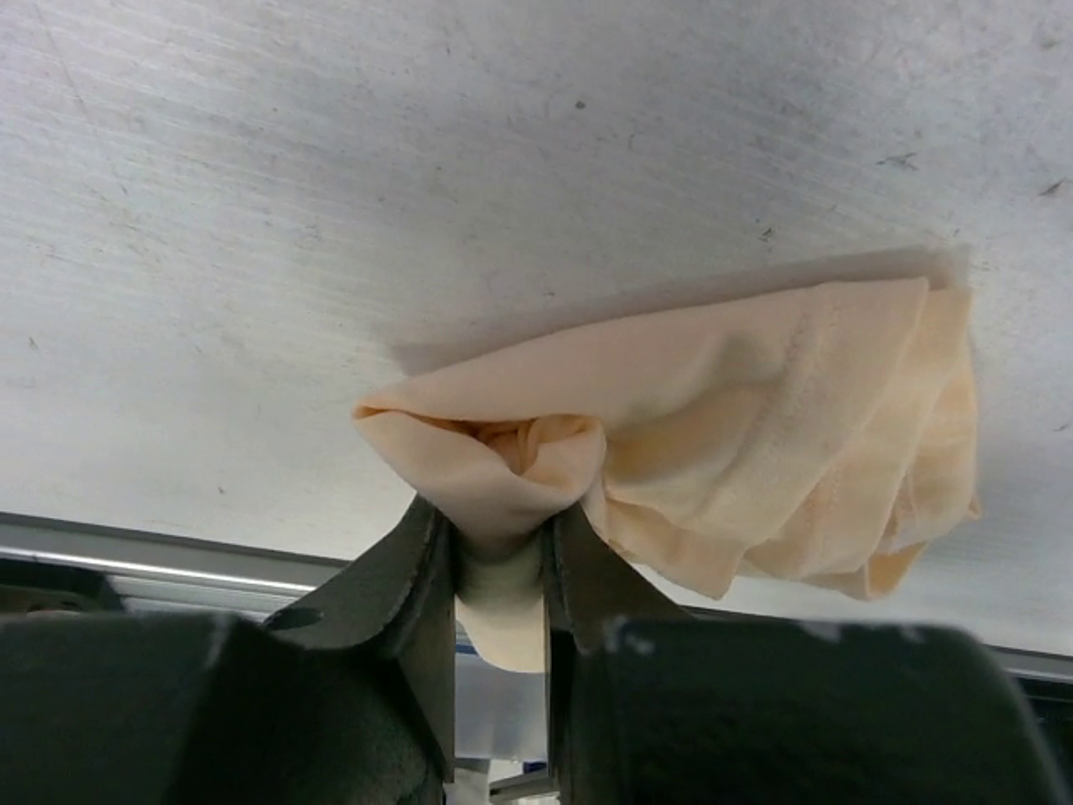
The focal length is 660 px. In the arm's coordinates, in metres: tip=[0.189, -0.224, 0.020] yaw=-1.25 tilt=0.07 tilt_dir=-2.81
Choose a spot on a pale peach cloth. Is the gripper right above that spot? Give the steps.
Pale peach cloth: at (783, 435)
Where the gripper would land: (512, 438)
Gap right in the picture ~ 0.053 m
Gap up in the picture ~ 0.024 m
Picture right, in the arm's axes = (cos(yaw), sin(yaw)) = (cos(-1.25), sin(-1.25)) = (0.315, -0.949)
Picture up, in the arm's axes = (-sin(yaw), cos(yaw)) = (0.949, 0.315)
Move = gap right * picture right + gap up * picture up = 0.053 * (0.315, -0.949) + 0.024 * (0.949, 0.315) = (0.039, -0.043) m
Target = tip + move = (0.189, -0.224) + (0.039, -0.043) = (0.228, -0.267) m
Length of the move = sqrt(0.039**2 + (-0.043)**2) = 0.058 m
Lined up (within 0.02 m)? 0.058 >= 0.02, so no
